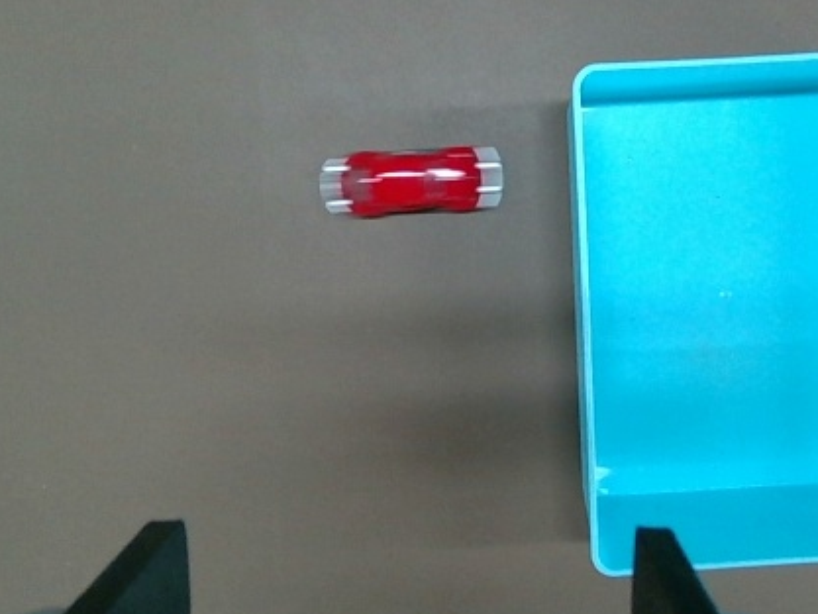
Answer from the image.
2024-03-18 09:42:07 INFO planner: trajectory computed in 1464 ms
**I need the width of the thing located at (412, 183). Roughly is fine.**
around 4 centimeters

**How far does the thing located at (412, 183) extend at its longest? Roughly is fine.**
around 13 centimeters

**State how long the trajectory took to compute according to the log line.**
1464 ms

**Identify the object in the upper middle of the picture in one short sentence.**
It is a shiny red, roughly cylindrical object with clear ribbed ends.

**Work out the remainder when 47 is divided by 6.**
The remainder is 5

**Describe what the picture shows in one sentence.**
A shiny red object with clear ends lies on a grey-brown surface to the left of a blue plastic tray, with two dark gripper fingertips at the bottom edge.

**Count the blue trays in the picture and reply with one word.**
One

